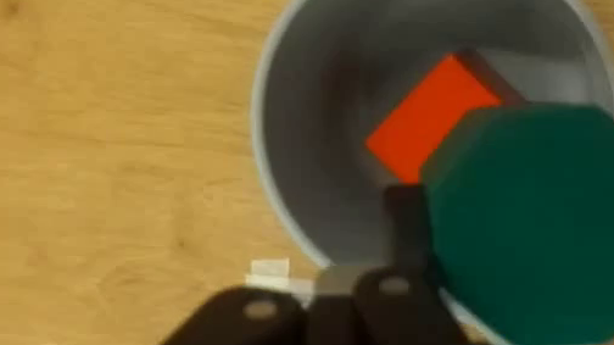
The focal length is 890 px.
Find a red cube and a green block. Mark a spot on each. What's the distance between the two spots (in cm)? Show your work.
Red cube: at (428, 113), depth ≈ 22.4 cm
Green block: at (554, 226), depth ≈ 14.6 cm
Difference in the image plane ≈ 2.6 cm
Depth difference = 22.4 - 14.6 = 7.8 cm
Total distance = √(difference in the image plane² + depth difference²) = √(2.6² + 7.8²) = 8.2 cm
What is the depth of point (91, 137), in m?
0.29
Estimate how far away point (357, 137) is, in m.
0.26
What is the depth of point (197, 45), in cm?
27.5
